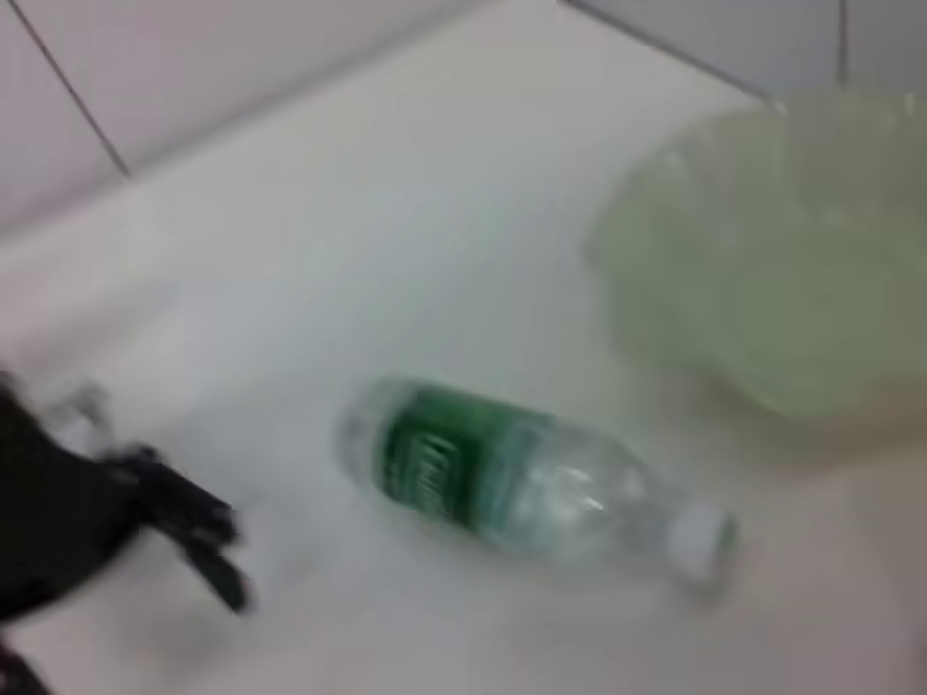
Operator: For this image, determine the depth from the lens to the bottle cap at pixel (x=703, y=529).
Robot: The depth is 12.9 in.
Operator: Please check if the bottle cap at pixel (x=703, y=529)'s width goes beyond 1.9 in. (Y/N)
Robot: N
